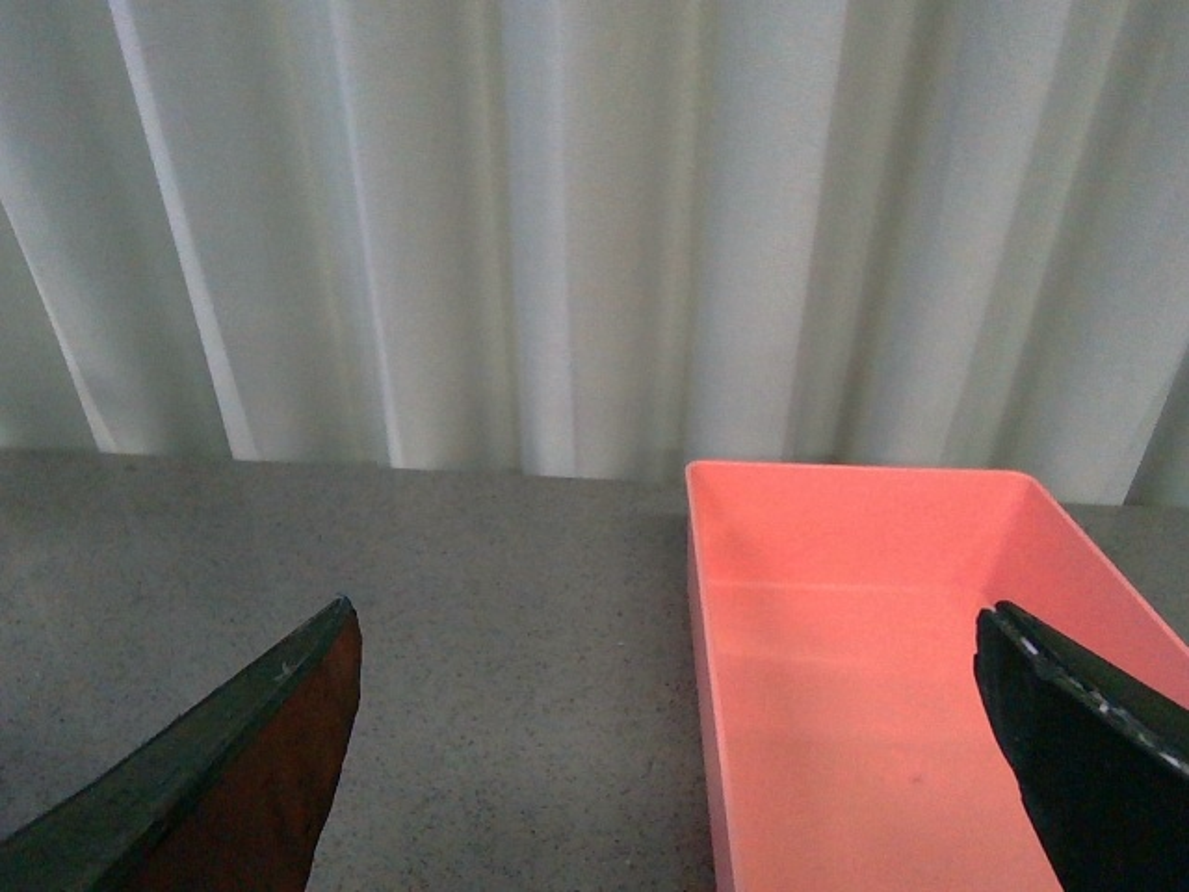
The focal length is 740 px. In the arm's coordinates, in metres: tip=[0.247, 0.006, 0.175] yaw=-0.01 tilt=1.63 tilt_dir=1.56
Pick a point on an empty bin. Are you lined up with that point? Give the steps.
Empty bin: pixel (874, 653)
Going straight down, the gripper lands: below the picture
Gap right in the picture ~ 0.172 m
Gap up in the picture ~ 0.302 m
Picture right, in the arm's axes = (cos(yaw), sin(yaw)) = (cos(-0.01), sin(-0.01)) = (1.000, -0.010)
Picture up, in the arm's axes = (-sin(yaw), cos(yaw)) = (0.010, 1.000)
Move = gap right * picture right + gap up * picture up = 0.172 * (1.000, -0.010) + 0.302 * (0.010, 1.000) = (0.175, 0.300) m
Target = tip + move = (0.247, 0.006) + (0.175, 0.300) = (0.422, 0.306) m
Distance to move = sqrt(0.175**2 + 0.300**2) = 0.347 m
Lined up (within 0.02 m)? 0.347 >= 0.02, so no
